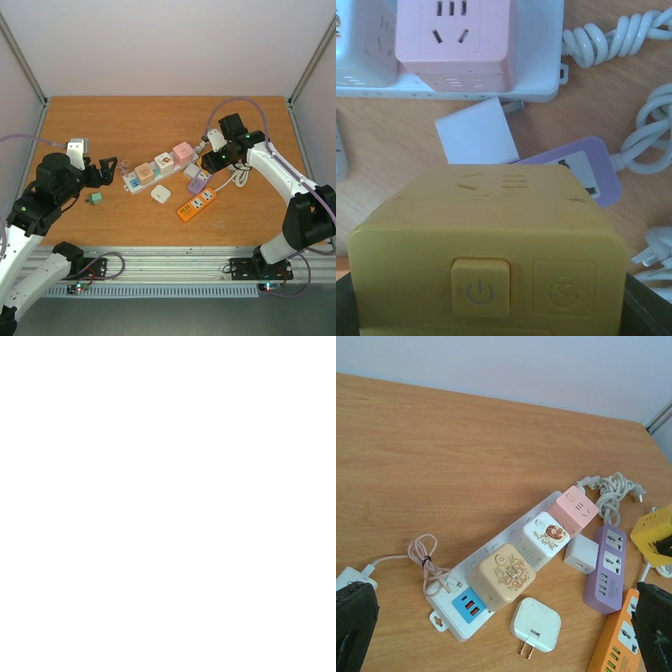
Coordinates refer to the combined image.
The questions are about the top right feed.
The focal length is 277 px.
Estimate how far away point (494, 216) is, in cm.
6.2
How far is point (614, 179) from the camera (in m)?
0.183
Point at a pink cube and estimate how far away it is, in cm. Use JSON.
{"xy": [454, 39], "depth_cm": 13.7}
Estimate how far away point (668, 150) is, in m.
0.181
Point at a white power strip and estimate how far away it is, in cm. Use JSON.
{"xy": [546, 49], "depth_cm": 18.8}
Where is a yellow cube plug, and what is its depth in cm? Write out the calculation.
Position in the image: (487, 238)
Edge pixels: (348, 250), (626, 250)
Size in the image = 626 - 348 = 278 px
Real size ≈ 5.7 cm
Distance from the camera = focal length × real size / size in the image = 277 × 5.7 / 278 = 5.7 cm
